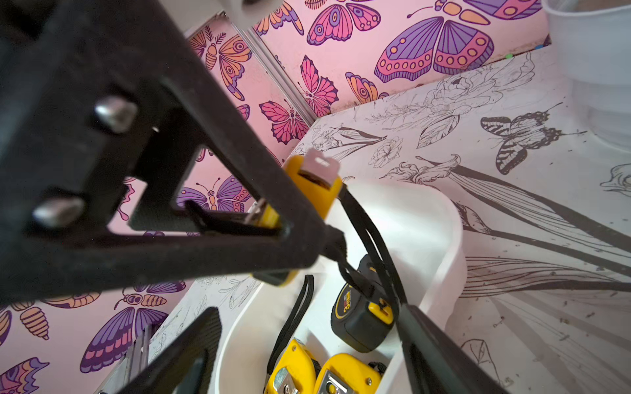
Seen from the camera, the spot at (475, 56) lies at a depth of 372 millimeters.
Measured point to point, the spot at (437, 85) and the spot at (240, 316) are 457 millimeters apart.
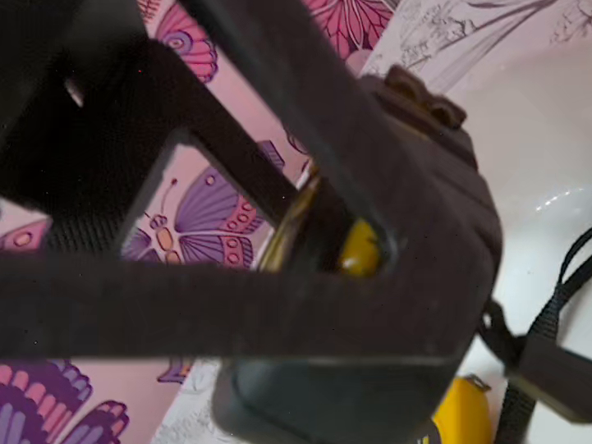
Seen from the camera, the spot at (476, 305) lies at a depth of 72 millimeters.
Measured point to point, the spot at (461, 68) and the spot at (369, 4) are 359 millimeters apart.
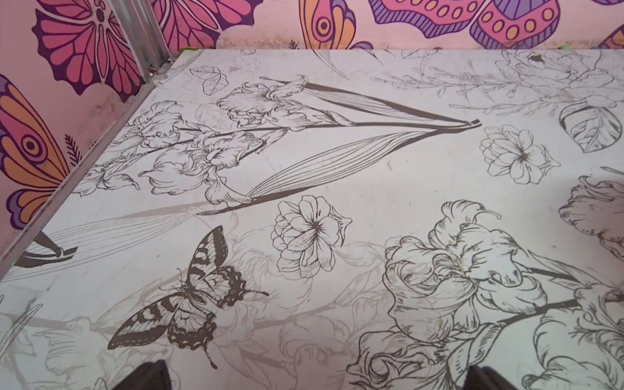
Seen from the camera, the spot at (333, 144) lies at a depth of 274 millimeters.
Measured point to point, the spot at (190, 351) and the spot at (155, 45) are 381 millimeters apart.
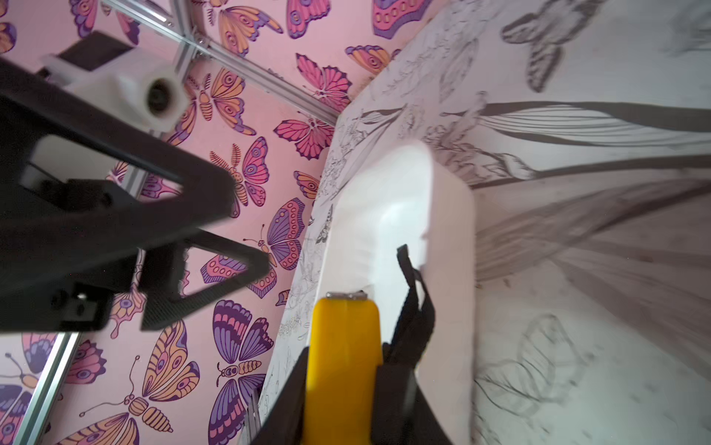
Seen from the camera, the spot at (571, 212) lies at a depth of 148 millimeters.
Measured point to point, the spot at (171, 375) and the spot at (571, 212) are 764 millimeters apart.
